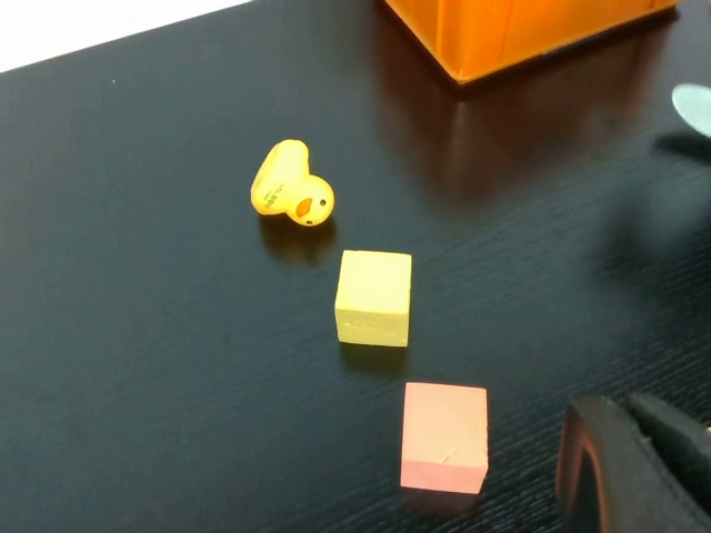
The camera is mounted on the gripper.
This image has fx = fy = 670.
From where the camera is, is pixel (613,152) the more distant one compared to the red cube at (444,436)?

yep

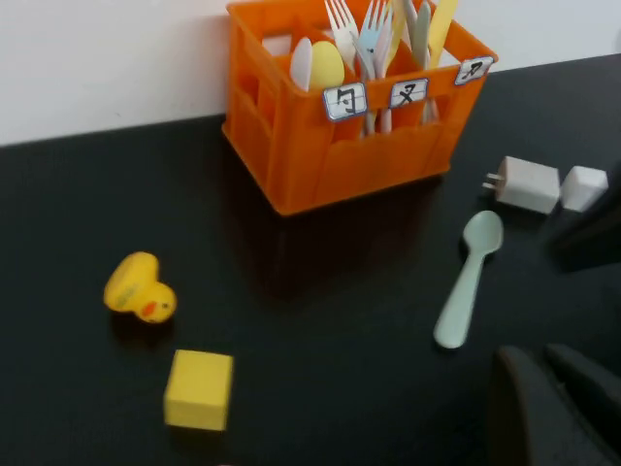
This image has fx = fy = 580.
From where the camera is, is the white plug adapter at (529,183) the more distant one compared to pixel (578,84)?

nope

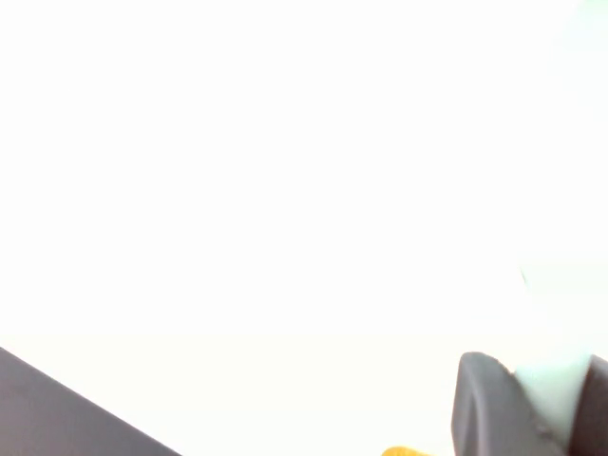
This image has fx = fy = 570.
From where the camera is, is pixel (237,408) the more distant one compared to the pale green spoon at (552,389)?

yep

